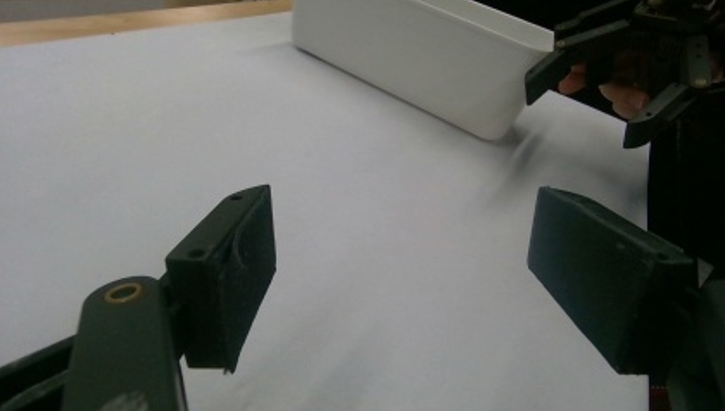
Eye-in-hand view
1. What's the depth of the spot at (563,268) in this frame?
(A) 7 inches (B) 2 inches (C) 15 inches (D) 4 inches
D
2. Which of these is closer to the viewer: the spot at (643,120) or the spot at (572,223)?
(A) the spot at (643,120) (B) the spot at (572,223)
B
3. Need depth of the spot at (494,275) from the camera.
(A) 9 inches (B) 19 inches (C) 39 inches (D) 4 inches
A
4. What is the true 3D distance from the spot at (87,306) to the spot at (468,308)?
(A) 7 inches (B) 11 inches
A
